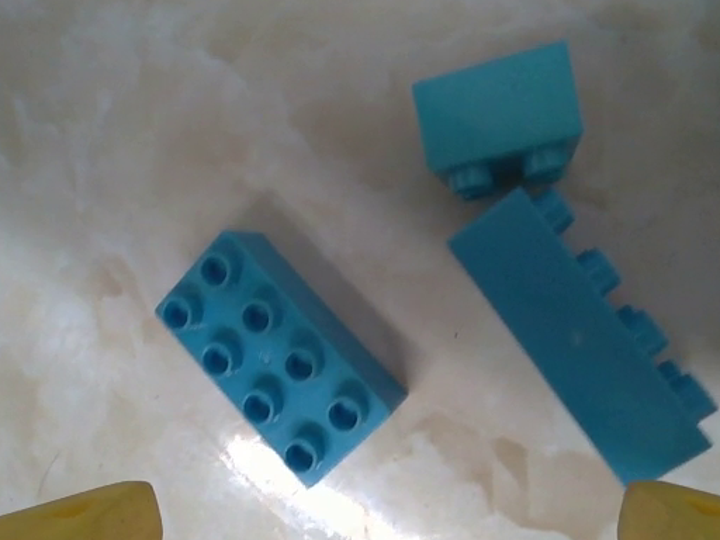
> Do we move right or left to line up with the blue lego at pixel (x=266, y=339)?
Left.
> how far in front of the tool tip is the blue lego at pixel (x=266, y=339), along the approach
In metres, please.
0.054 m.
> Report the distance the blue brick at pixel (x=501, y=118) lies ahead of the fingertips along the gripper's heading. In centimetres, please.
4.7 cm.
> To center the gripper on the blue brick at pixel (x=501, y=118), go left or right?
Right.
